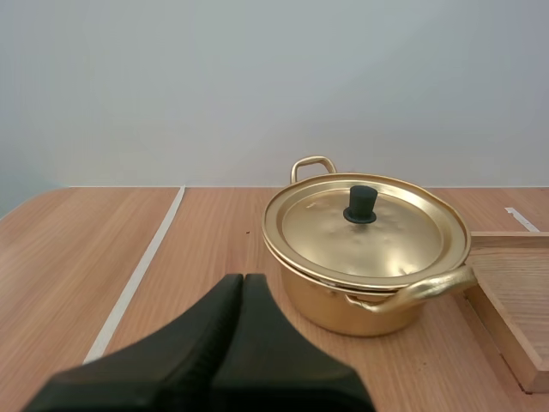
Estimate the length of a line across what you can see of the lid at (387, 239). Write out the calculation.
Physical size ≈ 16.4 cm
Opposite edges: (269, 204), (463, 262)
Size in the image = √((463 - 269)² + (262 - 204)²) = 202 px
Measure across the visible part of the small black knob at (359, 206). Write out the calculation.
Physical size ≈ 3.1 cm
Opposite edges: (359, 223), (360, 185)
Size in the image = √((360 - 359)² + (223 - 185)²) = 38 px
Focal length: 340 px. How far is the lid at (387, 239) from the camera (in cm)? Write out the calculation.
Depth = focal length · physical size / size in the image = 340 · 16.4 / 202 = 27.6 cm
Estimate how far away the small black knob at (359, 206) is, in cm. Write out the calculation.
Depth = focal length · physical size / size in the image = 340 · 3.1 / 38 = 27.7 cm
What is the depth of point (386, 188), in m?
0.336
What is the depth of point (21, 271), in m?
0.338
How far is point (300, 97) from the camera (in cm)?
42.9
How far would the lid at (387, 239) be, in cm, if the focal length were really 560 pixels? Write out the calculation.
Depth = focal length · physical size / size in the image = 560 · 16.4 / 202 = 45.5 cm
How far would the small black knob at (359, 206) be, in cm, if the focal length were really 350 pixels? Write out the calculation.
Depth = focal length · physical size / size in the image = 350 · 3.1 / 38 = 28.6 cm
